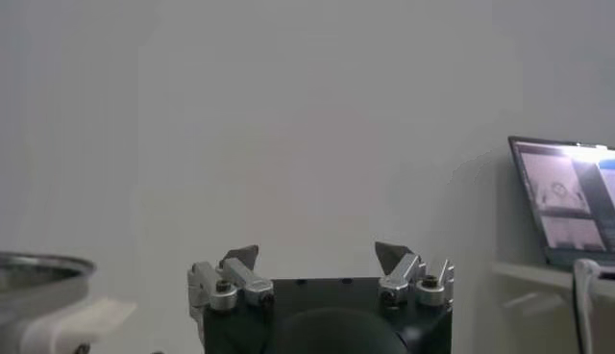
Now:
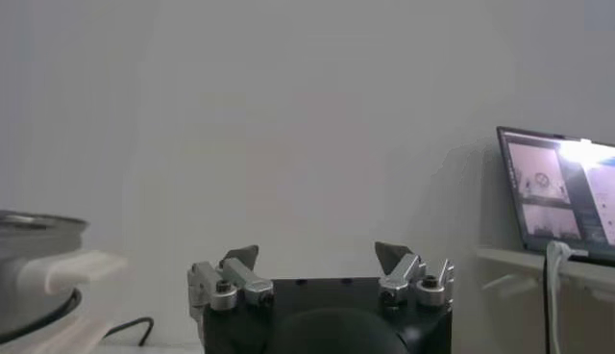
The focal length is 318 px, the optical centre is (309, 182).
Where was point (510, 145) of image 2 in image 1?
[523, 155]
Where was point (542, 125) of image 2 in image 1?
[554, 132]
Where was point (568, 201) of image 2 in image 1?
[588, 211]
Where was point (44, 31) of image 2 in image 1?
[48, 63]
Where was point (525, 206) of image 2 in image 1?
[543, 218]
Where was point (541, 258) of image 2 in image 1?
[568, 275]
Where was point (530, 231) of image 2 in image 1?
[551, 244]
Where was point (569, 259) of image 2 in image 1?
[599, 277]
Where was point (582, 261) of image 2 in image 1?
[614, 279]
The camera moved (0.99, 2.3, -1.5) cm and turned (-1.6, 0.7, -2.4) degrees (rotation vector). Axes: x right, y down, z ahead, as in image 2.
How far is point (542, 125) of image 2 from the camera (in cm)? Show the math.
Same point in image 1: (554, 132)
Lens distortion: small
With the camera's turn undone = (554, 132) rotated by (1.6, -0.7, 2.4) degrees = (551, 134)
Disparity in x = 551 - 542 = 9 px, too small to triangulate
Estimated depth: about 75.0 cm
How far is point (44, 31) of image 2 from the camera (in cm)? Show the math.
Same point in image 1: (48, 63)
Lens distortion: small
With the camera's turn undone = (48, 63) rotated by (1.6, -0.7, 2.4) degrees = (44, 40)
Disparity in y = 40 - 31 = 9 px, too small to triangulate
Estimated depth: about 57.0 cm
